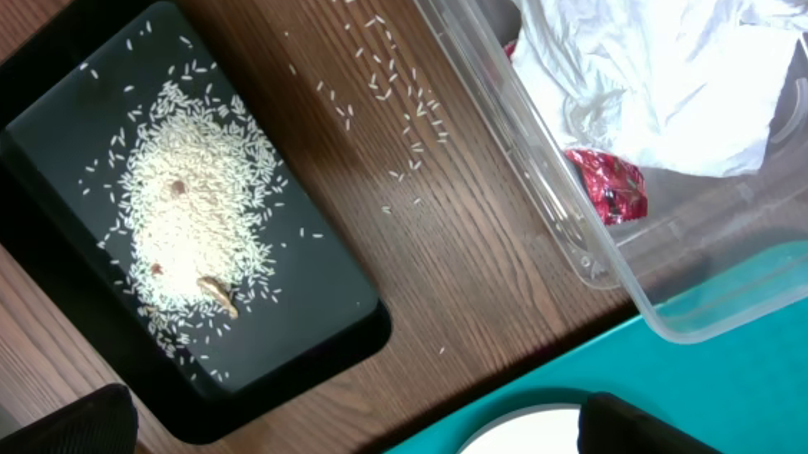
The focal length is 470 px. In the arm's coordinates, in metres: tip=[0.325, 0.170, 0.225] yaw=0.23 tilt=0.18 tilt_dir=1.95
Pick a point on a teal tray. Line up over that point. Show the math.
Teal tray: at (728, 387)
Spot straight below the gripper: (369, 201)
Gap right in the image ≈ 0.271 m
Gap up in the image ≈ -0.136 m
Image right, in the arm's axes = (cos(yaw), sin(yaw)) = (cos(0.23), sin(0.23)) = (0.974, 0.228)
Image up, in the arm's axes = (-sin(yaw), cos(yaw)) = (-0.228, 0.974)
Move = gap right · image right + gap up · image up = 0.271 · (0.974, 0.228) + (-0.136) · (-0.228, 0.974) = (0.295, -0.071) m
New position = tip + move = (0.325, 0.170) + (0.295, -0.071) = (0.620, 0.099) m
Distance to move = √(0.295² + (-0.071)²) = 0.303 m
Already lined up (within 0.02 m)? 0.303 ≥ 0.02, so no
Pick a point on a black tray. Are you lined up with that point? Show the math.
Black tray: at (9, 163)
Spot straight below the gripper: (369, 201)
Gap right in the image ≈ -0.250 m
Gap up in the image ≈ 0.023 m
Image right, in the arm's axes = (cos(yaw), sin(yaw)) = (cos(0.23), sin(0.23)) = (0.974, 0.228)
Image up, in the arm's axes = (-sin(yaw), cos(yaw)) = (-0.228, 0.974)
Move = gap right · image right + gap up · image up = -0.250 · (0.974, 0.228) + 0.023 · (-0.228, 0.974) = (-0.249, -0.035) m
New position = tip + move = (0.325, 0.170) + (-0.249, -0.035) = (0.076, 0.135) m
Distance to move = √((-0.249)² + (-0.035)²) = 0.251 m
Lined up (within 0.02 m)? 0.251 ≥ 0.02, so no
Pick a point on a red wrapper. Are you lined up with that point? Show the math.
Red wrapper: at (613, 179)
Spot straight below the gripper: (369, 201)
Gap right in the image ≈ 0.150 m
Gap up in the image ≈ 0.020 m
Image right, in the arm's axes = (cos(yaw), sin(yaw)) = (cos(0.23), sin(0.23)) = (0.974, 0.228)
Image up, in the arm's axes = (-sin(yaw), cos(yaw)) = (-0.228, 0.974)
Move = gap right · image right + gap up · image up = 0.150 · (0.974, 0.228) + 0.020 · (-0.228, 0.974) = (0.142, 0.054) m
New position = tip + move = (0.325, 0.170) + (0.142, 0.054) = (0.467, 0.224) m
Distance to move = √(0.142² + 0.054²) = 0.152 m
Lined up (within 0.02 m)? 0.152 ≥ 0.02, so no
